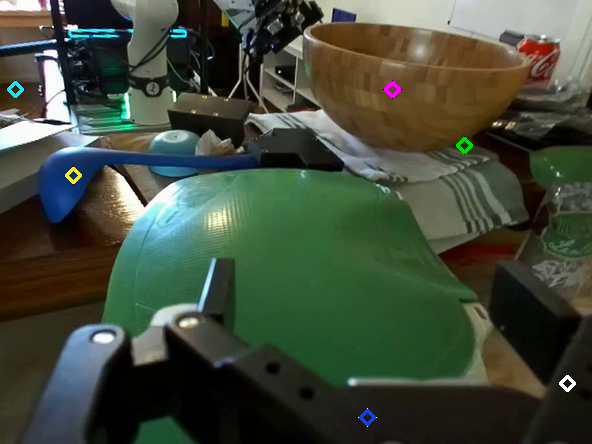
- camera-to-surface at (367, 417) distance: 0.076 meters
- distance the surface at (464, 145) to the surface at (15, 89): 3.728 meters
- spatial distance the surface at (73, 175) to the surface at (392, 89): 0.328 meters
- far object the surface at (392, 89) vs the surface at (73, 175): the surface at (392, 89)
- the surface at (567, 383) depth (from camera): 0.090 meters
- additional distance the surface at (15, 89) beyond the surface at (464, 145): 2.789 meters
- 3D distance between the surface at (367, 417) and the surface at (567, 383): 0.040 meters
